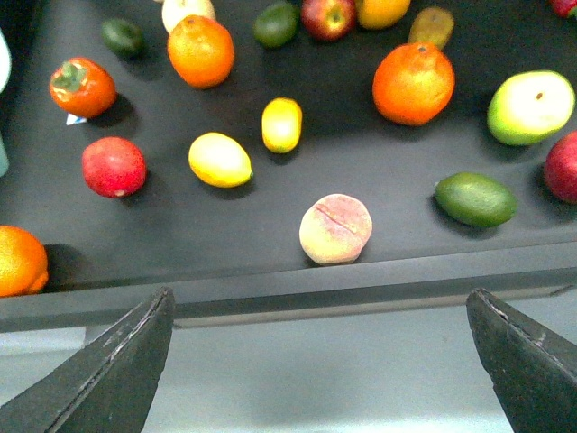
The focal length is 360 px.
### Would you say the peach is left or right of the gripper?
Right

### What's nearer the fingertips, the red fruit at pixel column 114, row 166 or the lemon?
The lemon

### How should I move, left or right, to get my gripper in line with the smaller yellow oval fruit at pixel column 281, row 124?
Left

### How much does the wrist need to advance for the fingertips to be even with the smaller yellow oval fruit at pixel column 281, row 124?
39.8 centimetres

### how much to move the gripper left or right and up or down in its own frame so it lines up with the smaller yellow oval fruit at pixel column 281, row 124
1.8 centimetres left; 5.8 centimetres down

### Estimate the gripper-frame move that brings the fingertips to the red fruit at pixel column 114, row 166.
23.4 centimetres left; 10.0 centimetres down; 35.8 centimetres forward

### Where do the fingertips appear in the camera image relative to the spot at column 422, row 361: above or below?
Above

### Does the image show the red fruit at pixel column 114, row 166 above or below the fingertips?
Above

